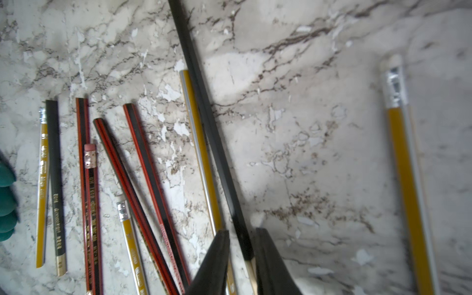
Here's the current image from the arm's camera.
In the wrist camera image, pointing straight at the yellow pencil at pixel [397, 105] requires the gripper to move up.
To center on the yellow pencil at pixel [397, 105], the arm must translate right.
